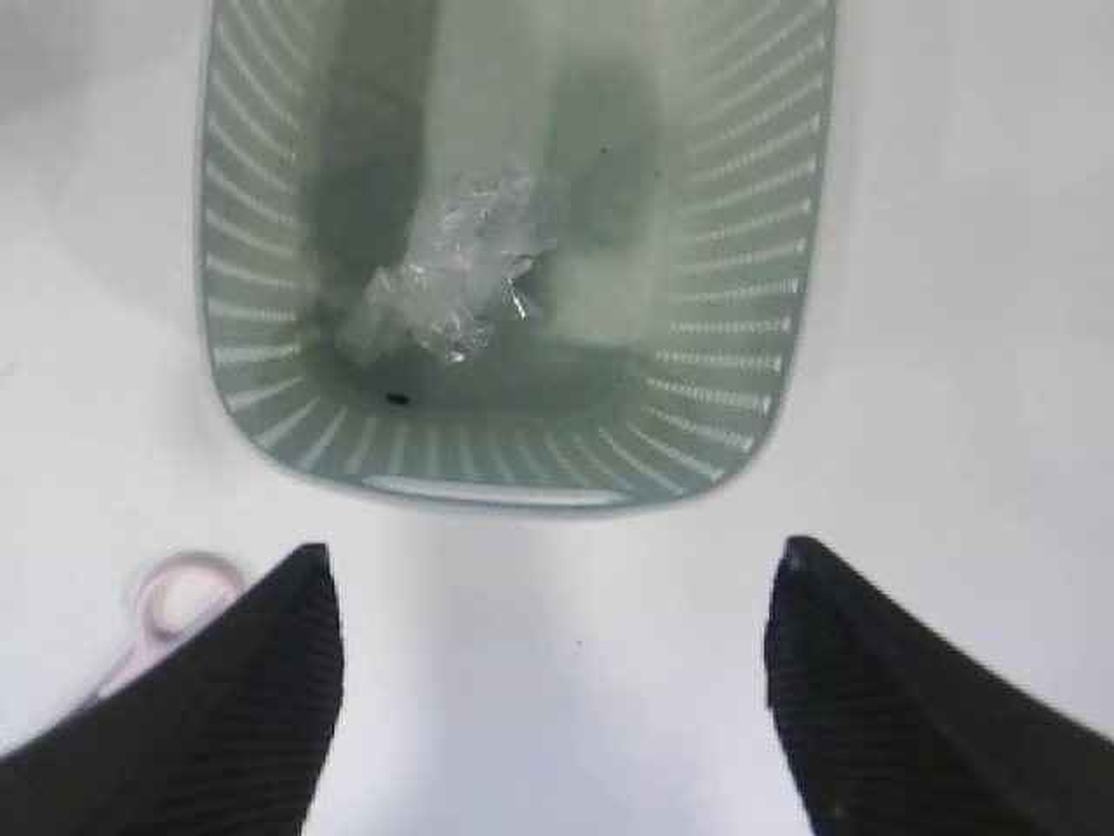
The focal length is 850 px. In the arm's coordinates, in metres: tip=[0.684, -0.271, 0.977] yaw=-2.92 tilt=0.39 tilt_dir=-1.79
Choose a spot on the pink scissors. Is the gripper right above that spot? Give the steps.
Pink scissors: at (166, 610)
Where the gripper would land: (457, 429)
Offset right in the picture: about -0.093 m
Offset up in the picture: about -0.060 m
Picture right, in the arm's axes = (cos(yaw), sin(yaw)) = (cos(-2.92), sin(-2.92)) = (-0.976, -0.220)
Picture up, in the arm's axes = (-sin(yaw), cos(yaw)) = (0.220, -0.976)
Move = offset right * picture right + offset up * picture up = -0.093 * (-0.976, -0.220) + (-0.060) * (0.220, -0.976) = (0.078, 0.079) m
Goal = tip + move = (0.684, -0.271) + (0.078, 0.079) = (0.762, -0.192) m
Distance to move = sqrt(0.078^2 + 0.079^2) = 0.111 m
Lined up (within 0.02 m)? 0.111 >= 0.02, so no
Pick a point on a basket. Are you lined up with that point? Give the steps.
Basket: at (507, 490)
Where the gripper would land: (457, 429)
Offset right in the picture: about 0.010 m
Offset up in the picture: about -0.012 m
Picture right, in the arm's axes = (cos(yaw), sin(yaw)) = (cos(-2.92), sin(-2.92)) = (-0.976, -0.220)
Picture up, in the arm's axes = (-sin(yaw), cos(yaw)) = (0.220, -0.976)
Move = offset right * picture right + offset up * picture up = 0.010 * (-0.976, -0.220) + (-0.012) * (0.220, -0.976) = (-0.012, 0.010) m
Goal = tip + move = (0.684, -0.271) + (-0.012, 0.010) = (0.672, -0.261) m
Distance to move = sqrt((-0.012)^2 + 0.010^2) = 0.016 m
Lined up (within 0.02 m)? 0.016 < 0.02, so yes
